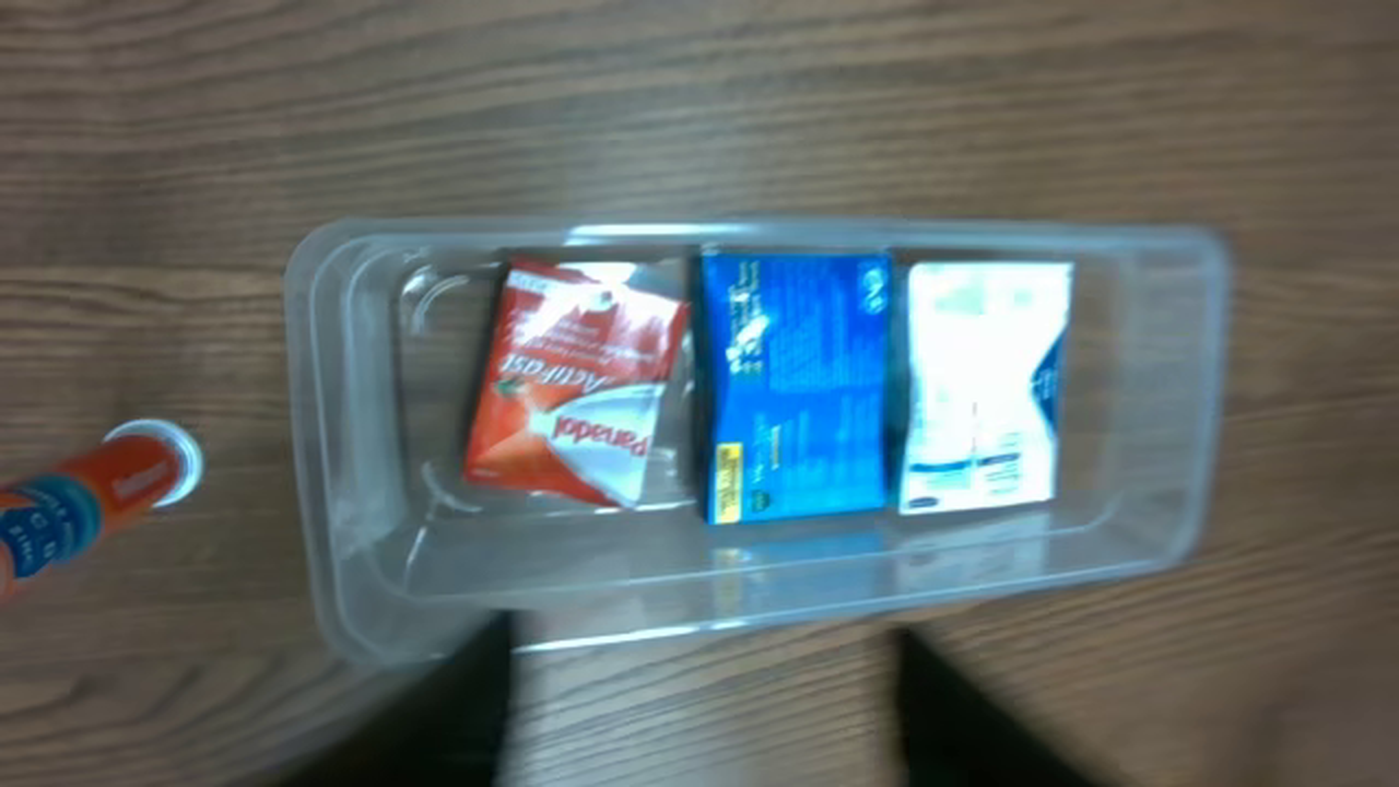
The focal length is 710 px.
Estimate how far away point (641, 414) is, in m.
0.283
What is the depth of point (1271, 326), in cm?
39.5
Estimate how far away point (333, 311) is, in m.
0.197
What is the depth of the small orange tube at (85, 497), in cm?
21.6
